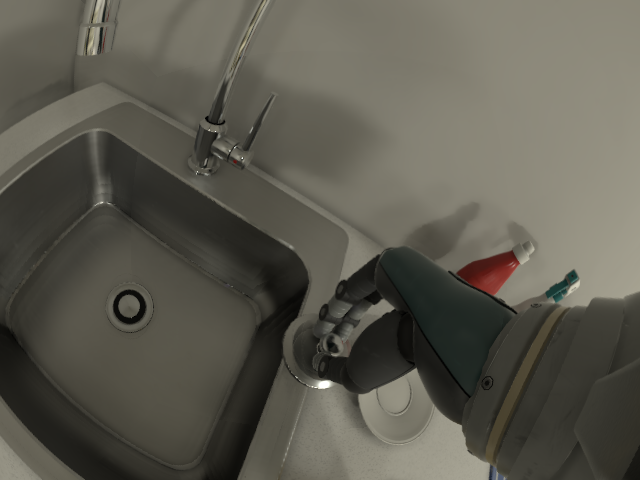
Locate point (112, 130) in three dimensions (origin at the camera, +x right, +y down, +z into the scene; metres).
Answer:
(-0.352, -0.186, 0.271)

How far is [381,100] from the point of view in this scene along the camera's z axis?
28.3 cm

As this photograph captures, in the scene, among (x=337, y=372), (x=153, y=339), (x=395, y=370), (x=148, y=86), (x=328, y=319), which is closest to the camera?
(x=395, y=370)

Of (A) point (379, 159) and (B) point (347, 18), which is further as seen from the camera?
(A) point (379, 159)

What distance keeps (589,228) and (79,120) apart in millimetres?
1010

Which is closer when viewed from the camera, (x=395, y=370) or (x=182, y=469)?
(x=395, y=370)

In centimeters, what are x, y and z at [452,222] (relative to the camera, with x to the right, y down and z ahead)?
(23.0, -3.0, 37.5)

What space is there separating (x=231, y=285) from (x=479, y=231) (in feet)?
1.536

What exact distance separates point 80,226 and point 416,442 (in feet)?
2.246

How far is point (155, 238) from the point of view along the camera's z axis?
1.298ft

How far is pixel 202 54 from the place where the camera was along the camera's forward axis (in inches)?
10.90

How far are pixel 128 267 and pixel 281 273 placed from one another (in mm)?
286

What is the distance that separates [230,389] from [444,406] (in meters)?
0.368

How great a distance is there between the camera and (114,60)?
282 mm

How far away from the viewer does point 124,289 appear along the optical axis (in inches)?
12.29

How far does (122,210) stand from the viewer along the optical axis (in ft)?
1.239

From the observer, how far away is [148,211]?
36.0cm

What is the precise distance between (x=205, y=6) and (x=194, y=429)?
650mm

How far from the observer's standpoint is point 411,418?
0.244m

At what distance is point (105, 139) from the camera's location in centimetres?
27.5

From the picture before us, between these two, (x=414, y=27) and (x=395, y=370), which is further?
(x=414, y=27)

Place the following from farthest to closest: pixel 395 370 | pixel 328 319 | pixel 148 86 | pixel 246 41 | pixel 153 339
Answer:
pixel 148 86 → pixel 153 339 → pixel 246 41 → pixel 328 319 → pixel 395 370

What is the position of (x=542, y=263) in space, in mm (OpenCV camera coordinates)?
(480, 51, 362)
